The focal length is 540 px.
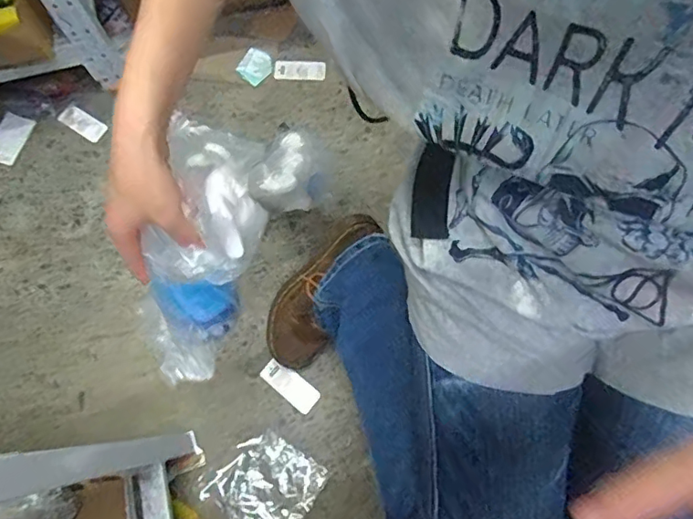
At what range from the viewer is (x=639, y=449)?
0.470 metres

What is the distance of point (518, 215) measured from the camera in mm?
421

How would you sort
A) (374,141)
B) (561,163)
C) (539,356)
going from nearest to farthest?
(561,163), (539,356), (374,141)

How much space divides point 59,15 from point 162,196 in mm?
578

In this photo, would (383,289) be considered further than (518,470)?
Yes

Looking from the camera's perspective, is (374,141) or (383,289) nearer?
(383,289)

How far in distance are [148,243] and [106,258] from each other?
0.486 meters

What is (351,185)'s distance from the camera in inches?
35.38

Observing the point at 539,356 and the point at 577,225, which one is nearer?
the point at 577,225

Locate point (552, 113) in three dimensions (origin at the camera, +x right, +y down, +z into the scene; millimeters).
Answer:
(120, -85, 317)

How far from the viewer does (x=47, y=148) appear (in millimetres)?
930

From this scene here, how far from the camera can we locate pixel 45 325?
842 mm

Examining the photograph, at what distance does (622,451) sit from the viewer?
48.0 cm

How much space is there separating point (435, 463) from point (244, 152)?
446mm

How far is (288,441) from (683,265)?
0.581 metres

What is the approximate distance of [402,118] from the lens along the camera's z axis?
1.232 ft

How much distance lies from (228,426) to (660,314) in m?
0.594

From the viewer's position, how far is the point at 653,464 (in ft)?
0.802

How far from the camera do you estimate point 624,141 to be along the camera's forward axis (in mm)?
302

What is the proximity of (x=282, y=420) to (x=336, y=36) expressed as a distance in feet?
1.926

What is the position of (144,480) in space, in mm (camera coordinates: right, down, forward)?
(-248, 271, 660)

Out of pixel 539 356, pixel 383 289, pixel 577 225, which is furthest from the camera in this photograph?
pixel 383 289

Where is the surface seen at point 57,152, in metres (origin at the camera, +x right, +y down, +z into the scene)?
(-0.507, -0.187, 0.925)
